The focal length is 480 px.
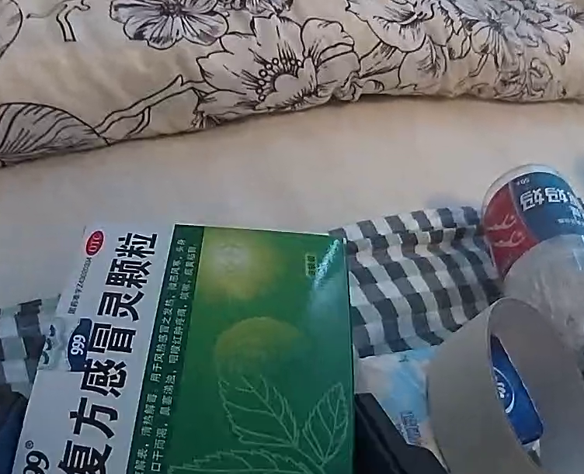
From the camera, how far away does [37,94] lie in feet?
0.714

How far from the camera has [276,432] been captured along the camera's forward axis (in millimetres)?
91

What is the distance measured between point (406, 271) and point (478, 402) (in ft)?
0.312

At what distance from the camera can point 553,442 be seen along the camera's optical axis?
173 mm

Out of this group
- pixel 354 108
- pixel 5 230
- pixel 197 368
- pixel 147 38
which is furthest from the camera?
pixel 354 108

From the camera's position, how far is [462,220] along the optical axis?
0.870 feet

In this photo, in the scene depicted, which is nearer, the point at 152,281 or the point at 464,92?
the point at 152,281

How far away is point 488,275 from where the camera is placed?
0.246 metres

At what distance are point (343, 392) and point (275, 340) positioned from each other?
19 millimetres

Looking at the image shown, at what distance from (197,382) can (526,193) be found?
19.4 centimetres

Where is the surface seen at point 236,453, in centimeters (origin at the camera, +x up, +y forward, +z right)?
(-4.2, 8.7, -1.0)

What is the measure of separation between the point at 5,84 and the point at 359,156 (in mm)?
210

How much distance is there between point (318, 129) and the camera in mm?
307

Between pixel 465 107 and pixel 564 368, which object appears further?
pixel 465 107

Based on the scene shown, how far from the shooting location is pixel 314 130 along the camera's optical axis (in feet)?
1.002

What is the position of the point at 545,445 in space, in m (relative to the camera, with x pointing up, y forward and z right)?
(-0.085, 0.174, 0.116)

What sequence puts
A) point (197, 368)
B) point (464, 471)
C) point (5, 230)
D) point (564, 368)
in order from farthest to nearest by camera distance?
1. point (5, 230)
2. point (564, 368)
3. point (464, 471)
4. point (197, 368)

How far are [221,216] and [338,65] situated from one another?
0.424 feet

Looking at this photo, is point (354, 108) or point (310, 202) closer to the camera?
point (310, 202)

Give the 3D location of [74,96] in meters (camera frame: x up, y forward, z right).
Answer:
(0.077, 0.227, -0.111)

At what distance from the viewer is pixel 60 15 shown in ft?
0.766

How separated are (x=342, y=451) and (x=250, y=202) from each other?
0.575 ft

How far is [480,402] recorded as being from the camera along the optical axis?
0.140 metres
